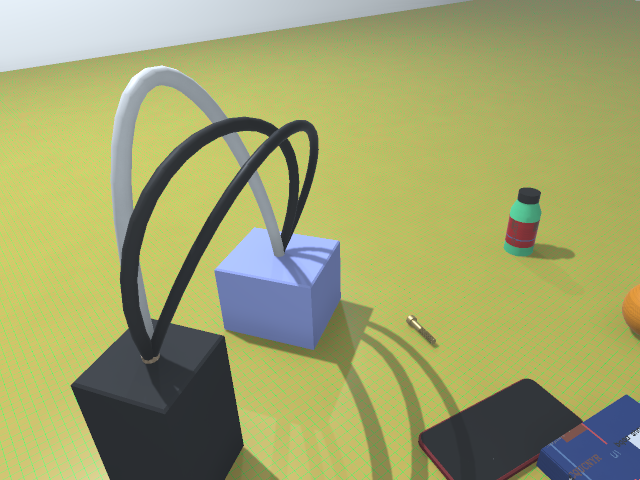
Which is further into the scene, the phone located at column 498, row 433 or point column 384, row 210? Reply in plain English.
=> Point column 384, row 210 is deeper.
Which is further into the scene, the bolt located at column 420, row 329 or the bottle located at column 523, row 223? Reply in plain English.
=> The bottle is deeper.
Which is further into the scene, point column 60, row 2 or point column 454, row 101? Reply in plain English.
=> Point column 60, row 2 is deeper.
